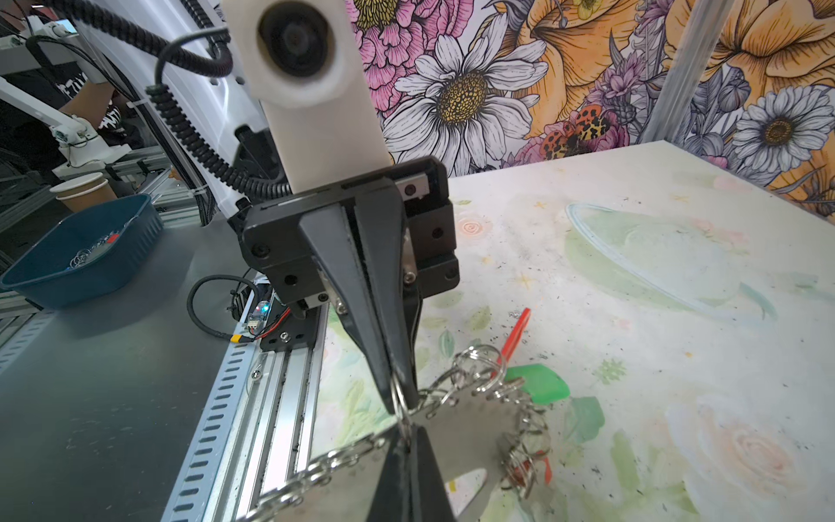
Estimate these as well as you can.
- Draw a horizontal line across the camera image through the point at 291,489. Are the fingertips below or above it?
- above
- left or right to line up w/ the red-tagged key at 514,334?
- right
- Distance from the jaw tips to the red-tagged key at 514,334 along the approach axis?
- around 8.5 in
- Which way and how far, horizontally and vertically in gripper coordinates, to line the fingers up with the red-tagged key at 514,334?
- right: 5.0 in; down: 4.9 in
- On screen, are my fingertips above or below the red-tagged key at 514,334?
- below
